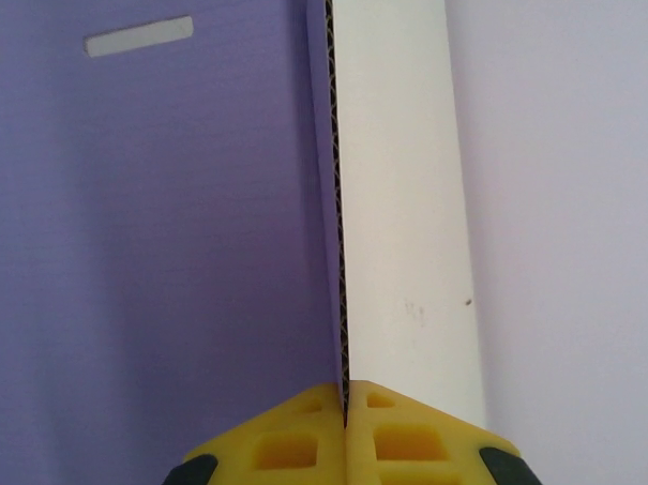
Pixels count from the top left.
the spot at pixel (622, 44) depth estimate - 37.2cm
the spot at pixel (566, 303) range from camera - 44.1cm
the spot at pixel (506, 260) distance to camera - 47.7cm
the spot at pixel (447, 18) depth - 47.5cm
d(the spot at pixel (633, 470), the spot at pixel (506, 260)) - 24.9cm
the spot at pixel (540, 318) camera range - 46.1cm
